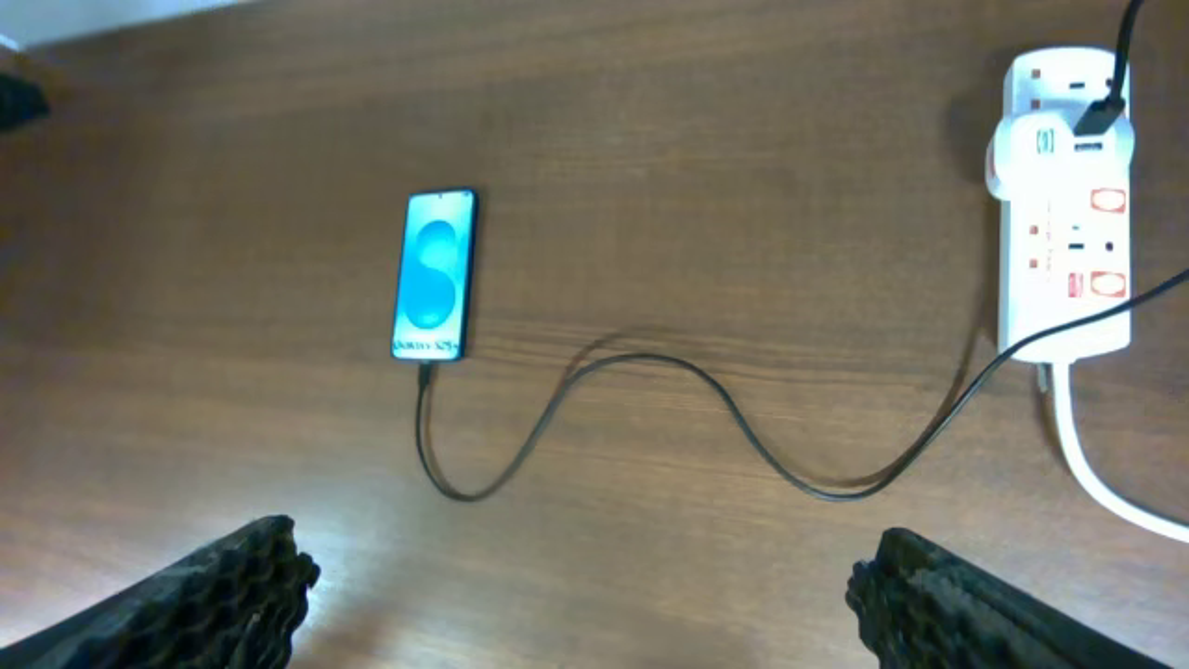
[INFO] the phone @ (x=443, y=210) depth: 56 cm
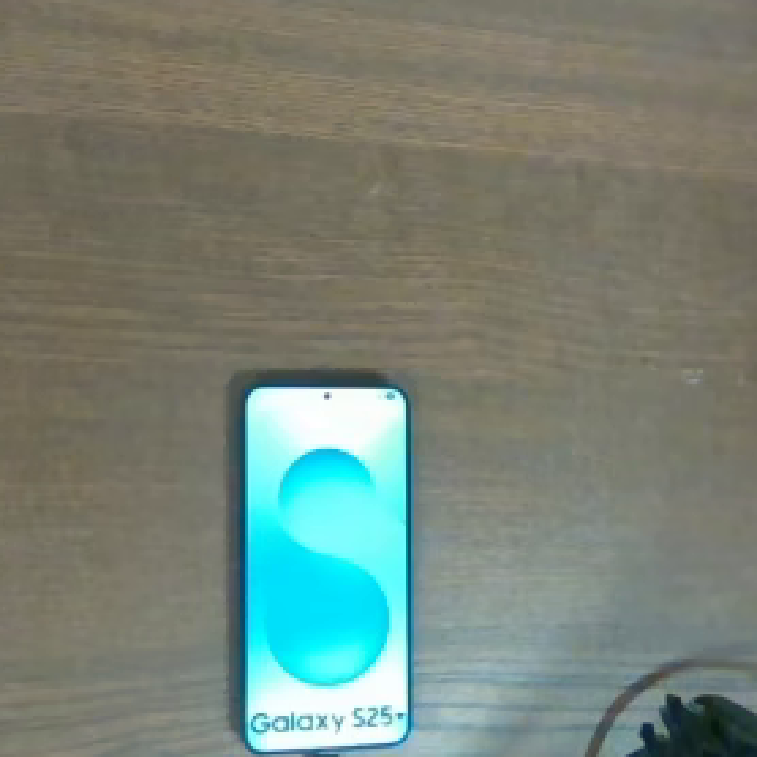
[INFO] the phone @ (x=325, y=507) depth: 39 cm
